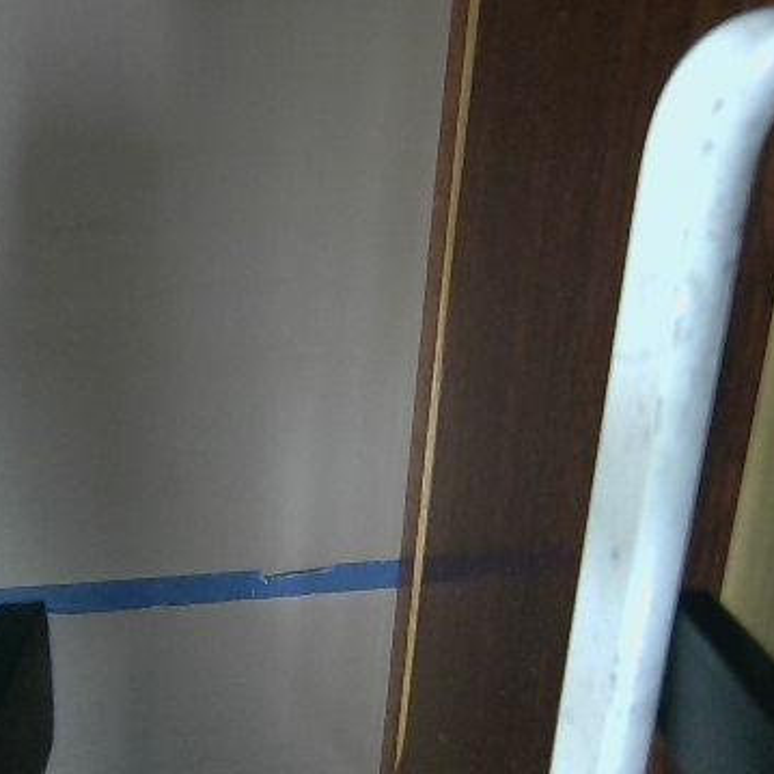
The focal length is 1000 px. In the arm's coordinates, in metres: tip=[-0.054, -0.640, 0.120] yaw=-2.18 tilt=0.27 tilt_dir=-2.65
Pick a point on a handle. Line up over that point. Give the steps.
Handle: at (628, 387)
Spot straight below the gripper: (210, 369)
Error right in the image ≈ 0.030 m
Error up in the image ≈ 0.046 m
Image right, in the arm's axes = (cos(yaw), sin(yaw)) = (cos(-2.18), sin(-2.18)) = (-0.572, -0.820)
Image up, in the arm's axes = (-sin(yaw), cos(yaw)) = (0.820, -0.572)
Move = error right · image right + error up · image up = 0.030 · (-0.572, -0.820) + 0.046 · (0.820, -0.572) = (0.021, -0.051) m
Goal = tip + move = (-0.054, -0.640) + (0.021, -0.051) = (-0.033, -0.691) m
Distance to move = √(0.021² + (-0.051)²) = 0.055 m
Lined up before the move (within 0.02 m)? 0.055 ≥ 0.02, so no
